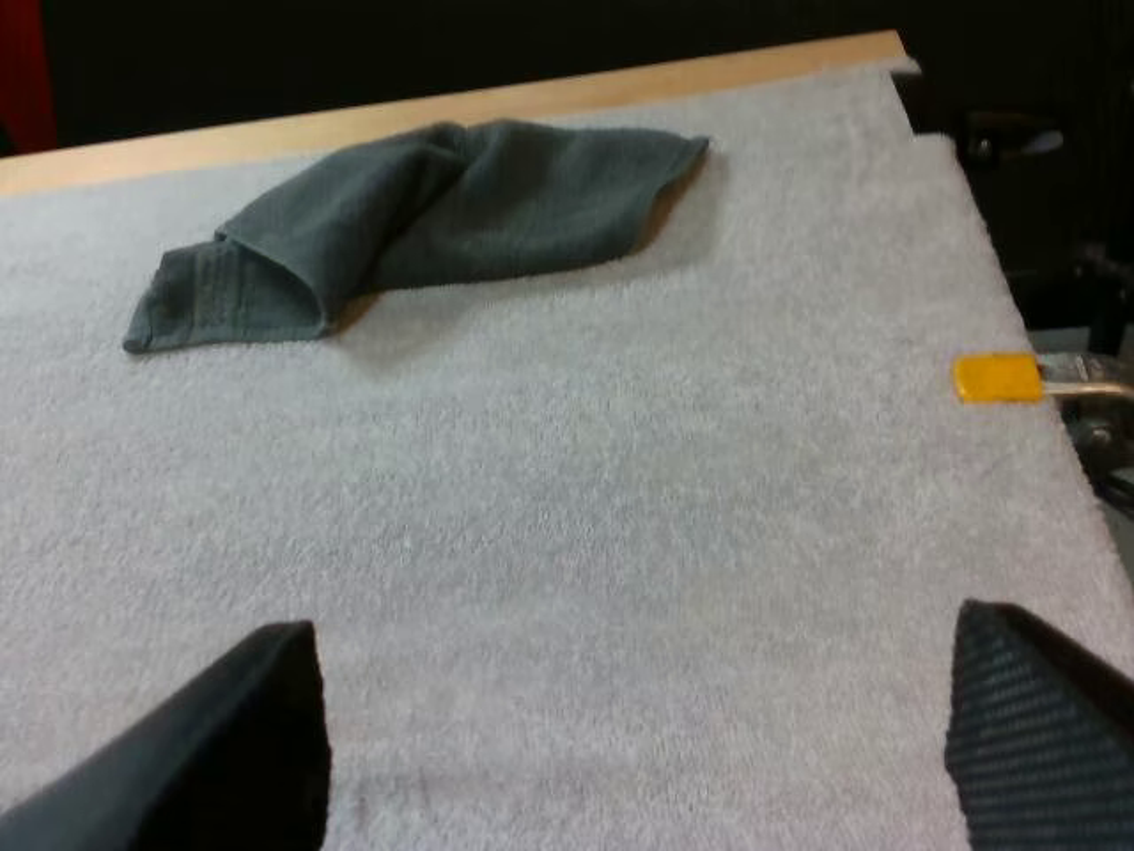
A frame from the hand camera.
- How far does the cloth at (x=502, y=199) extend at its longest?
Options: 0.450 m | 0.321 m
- 0.321 m
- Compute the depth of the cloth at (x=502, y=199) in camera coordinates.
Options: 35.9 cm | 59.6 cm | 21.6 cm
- 59.6 cm
